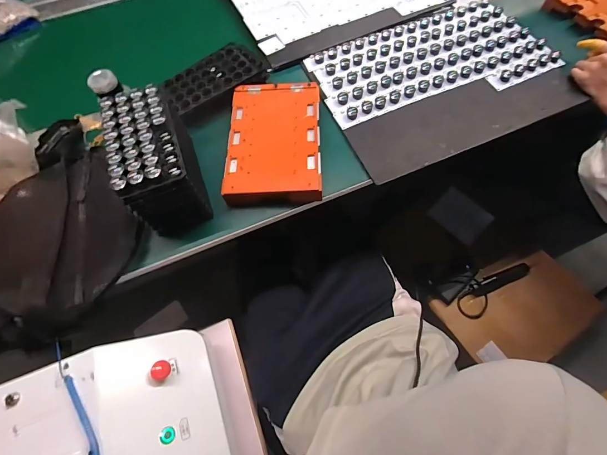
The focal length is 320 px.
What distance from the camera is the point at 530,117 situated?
1.846 feet

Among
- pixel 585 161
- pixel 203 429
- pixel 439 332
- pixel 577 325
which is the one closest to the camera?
pixel 203 429

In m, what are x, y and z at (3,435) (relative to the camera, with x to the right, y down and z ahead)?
(-0.404, 0.281, 0.461)

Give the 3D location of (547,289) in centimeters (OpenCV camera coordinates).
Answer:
(75.5, 19.1, 95.2)

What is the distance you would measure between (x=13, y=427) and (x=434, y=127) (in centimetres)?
81.6

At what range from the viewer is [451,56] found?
65.1 centimetres

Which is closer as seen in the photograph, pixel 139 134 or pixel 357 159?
pixel 139 134

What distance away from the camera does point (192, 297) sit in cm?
125.4

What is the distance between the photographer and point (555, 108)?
22.45 inches

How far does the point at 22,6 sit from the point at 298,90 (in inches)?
31.30

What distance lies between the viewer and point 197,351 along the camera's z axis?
588 millimetres

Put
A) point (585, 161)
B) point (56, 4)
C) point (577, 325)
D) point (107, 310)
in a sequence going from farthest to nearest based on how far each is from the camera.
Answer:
1. point (107, 310)
2. point (577, 325)
3. point (56, 4)
4. point (585, 161)

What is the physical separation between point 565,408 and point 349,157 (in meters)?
0.501

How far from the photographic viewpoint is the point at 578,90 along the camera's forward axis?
0.590 meters

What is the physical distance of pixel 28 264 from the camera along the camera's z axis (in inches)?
20.11

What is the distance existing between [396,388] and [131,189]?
44.4 cm

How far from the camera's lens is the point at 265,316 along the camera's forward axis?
0.686 metres

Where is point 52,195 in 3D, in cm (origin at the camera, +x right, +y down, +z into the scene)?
(-41.8, -5.3, 55.3)

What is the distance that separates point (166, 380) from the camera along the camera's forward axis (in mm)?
532

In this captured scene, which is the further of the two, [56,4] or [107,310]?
[107,310]

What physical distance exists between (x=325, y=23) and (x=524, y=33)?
44.1 cm

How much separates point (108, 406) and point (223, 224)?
0.310 meters
